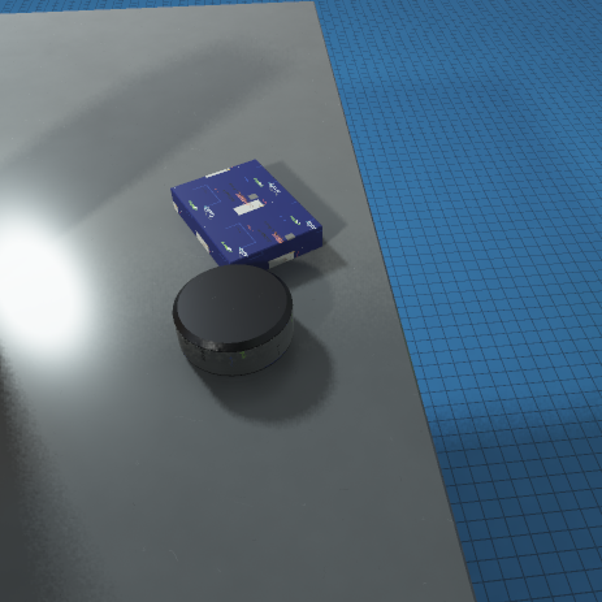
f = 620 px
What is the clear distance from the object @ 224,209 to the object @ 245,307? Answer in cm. about 1.0 cm
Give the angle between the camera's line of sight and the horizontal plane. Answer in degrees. about 46°
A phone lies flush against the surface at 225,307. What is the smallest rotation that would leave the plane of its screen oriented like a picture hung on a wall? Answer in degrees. about 90°
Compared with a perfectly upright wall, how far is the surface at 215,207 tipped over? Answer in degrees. about 90°
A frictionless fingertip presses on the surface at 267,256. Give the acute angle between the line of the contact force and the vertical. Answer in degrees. about 89°
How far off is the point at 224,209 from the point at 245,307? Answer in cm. about 12.8 cm
